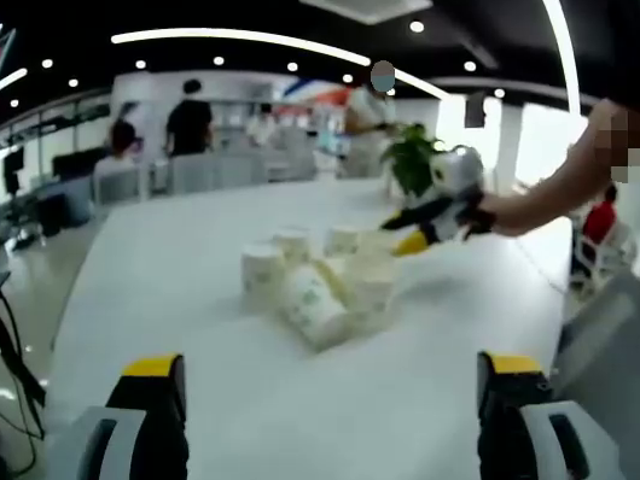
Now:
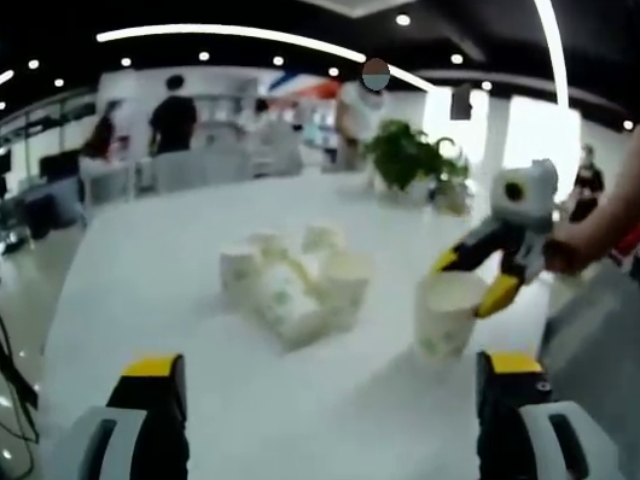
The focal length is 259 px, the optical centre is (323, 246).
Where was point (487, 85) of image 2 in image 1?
[500, 92]
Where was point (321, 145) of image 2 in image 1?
[335, 151]
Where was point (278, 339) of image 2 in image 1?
[303, 341]
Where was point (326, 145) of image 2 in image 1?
[340, 151]
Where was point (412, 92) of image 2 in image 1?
[426, 99]
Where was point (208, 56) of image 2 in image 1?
[222, 60]
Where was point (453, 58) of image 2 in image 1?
[466, 65]
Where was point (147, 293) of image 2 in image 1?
[165, 293]
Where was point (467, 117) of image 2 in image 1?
[481, 125]
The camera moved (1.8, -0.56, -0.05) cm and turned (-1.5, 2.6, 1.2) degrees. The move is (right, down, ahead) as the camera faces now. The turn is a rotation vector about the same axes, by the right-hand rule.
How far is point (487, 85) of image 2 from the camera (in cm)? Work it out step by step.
Match in image 1: (500, 92)
Lens distortion: too large to triangulate
Depth by eye ≈ 371.2 cm
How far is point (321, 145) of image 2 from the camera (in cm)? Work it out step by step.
Match in image 1: (335, 151)
Lens distortion: too large to triangulate
Depth by eye ≈ 520.9 cm
